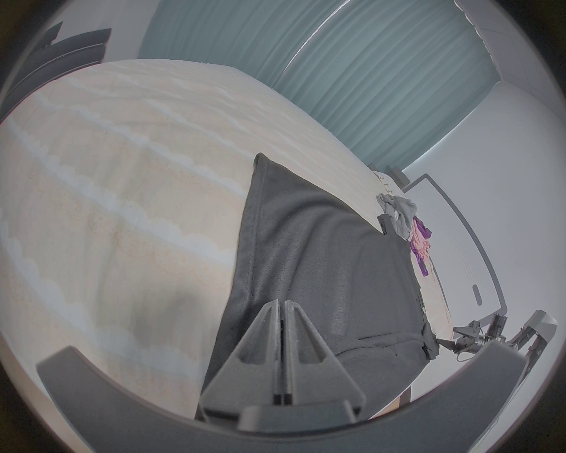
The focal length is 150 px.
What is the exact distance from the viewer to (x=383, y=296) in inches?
8.29

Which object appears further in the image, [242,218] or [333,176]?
[333,176]

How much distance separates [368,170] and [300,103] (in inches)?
35.62

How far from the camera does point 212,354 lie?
0.071 metres

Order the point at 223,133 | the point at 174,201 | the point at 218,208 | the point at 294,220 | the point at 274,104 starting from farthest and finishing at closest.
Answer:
the point at 274,104, the point at 223,133, the point at 294,220, the point at 218,208, the point at 174,201

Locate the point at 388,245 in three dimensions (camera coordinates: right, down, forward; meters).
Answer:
(0.281, 0.050, 0.353)

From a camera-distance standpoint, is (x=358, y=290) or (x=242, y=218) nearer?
(x=242, y=218)

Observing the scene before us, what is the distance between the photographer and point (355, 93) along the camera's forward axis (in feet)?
3.537

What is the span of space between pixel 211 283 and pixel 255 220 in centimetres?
7.1

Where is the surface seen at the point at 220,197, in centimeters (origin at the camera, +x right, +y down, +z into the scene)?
(-5.9, -2.8, 13.9)

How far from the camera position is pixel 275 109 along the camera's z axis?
0.480 meters

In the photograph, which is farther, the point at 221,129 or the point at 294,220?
the point at 221,129

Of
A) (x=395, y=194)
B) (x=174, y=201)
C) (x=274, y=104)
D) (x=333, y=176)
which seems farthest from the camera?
(x=395, y=194)

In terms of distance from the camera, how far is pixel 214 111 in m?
0.221

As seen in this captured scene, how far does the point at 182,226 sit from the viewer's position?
103 mm

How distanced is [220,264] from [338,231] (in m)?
0.180

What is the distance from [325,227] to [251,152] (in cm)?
15.7

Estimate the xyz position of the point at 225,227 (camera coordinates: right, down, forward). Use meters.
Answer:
(-0.048, 0.001, 0.125)

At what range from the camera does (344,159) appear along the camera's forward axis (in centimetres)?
66.0

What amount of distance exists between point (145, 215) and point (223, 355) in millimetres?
109

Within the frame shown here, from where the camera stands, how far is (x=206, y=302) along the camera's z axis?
0.087m

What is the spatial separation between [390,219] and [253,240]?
568 mm

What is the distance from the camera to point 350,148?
1.514 meters
